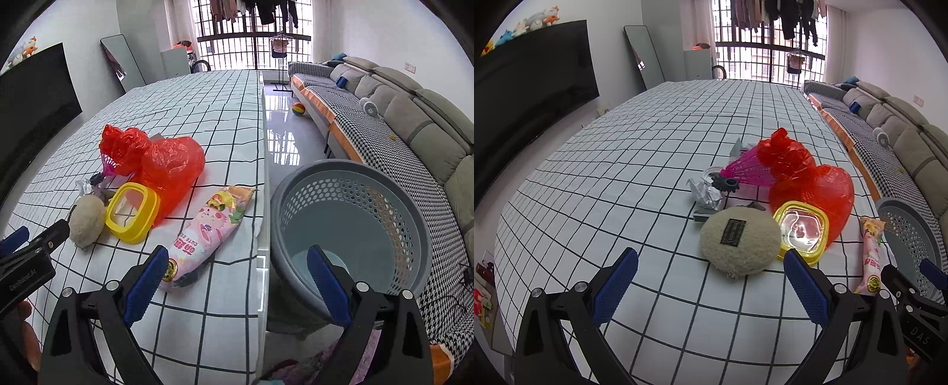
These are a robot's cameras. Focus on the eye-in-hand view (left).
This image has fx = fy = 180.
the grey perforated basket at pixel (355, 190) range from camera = 294 mm
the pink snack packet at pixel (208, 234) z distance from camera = 147 mm
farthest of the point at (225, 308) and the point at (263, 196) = The point at (263, 196)
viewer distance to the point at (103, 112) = 628 mm
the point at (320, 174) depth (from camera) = 288 mm
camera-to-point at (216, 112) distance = 367 mm
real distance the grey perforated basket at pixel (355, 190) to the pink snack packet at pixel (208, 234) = 294 mm
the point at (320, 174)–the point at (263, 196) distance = 155 mm
